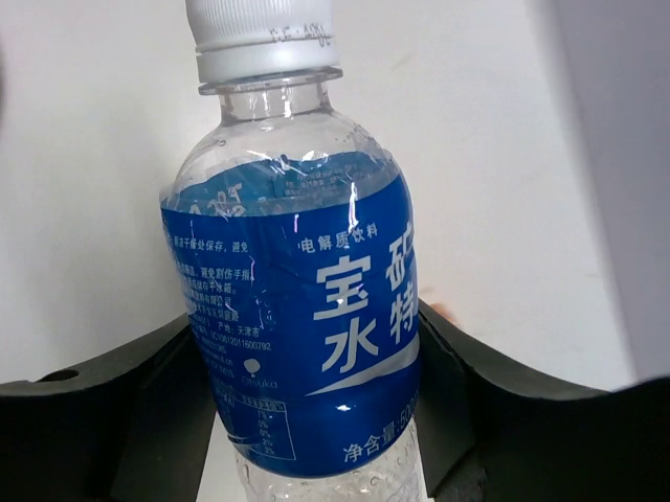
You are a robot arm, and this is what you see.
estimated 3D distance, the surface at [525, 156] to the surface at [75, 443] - 43.8 cm
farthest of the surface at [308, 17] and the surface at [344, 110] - The surface at [344, 110]
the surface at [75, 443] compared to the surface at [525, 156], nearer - The surface at [75, 443]
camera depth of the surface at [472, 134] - 39.1 cm
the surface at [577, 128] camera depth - 41.6 cm
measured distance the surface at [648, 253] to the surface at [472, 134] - 21.2 cm
